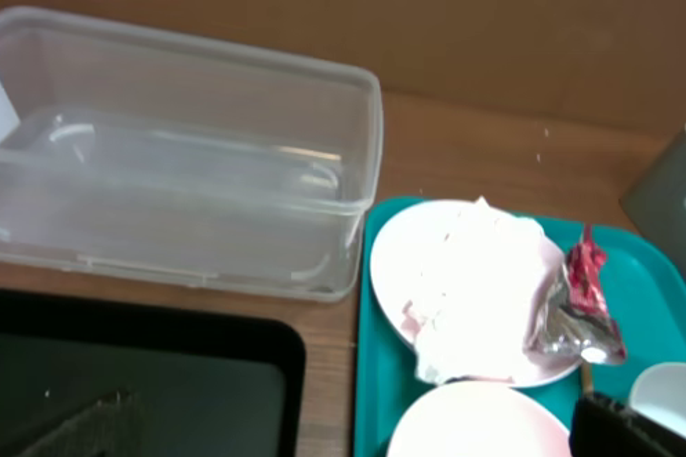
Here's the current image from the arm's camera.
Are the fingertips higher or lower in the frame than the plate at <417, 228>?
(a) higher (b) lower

(b)

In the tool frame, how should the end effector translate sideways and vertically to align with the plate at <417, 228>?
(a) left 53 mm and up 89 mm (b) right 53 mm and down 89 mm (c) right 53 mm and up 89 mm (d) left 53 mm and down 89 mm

(b)

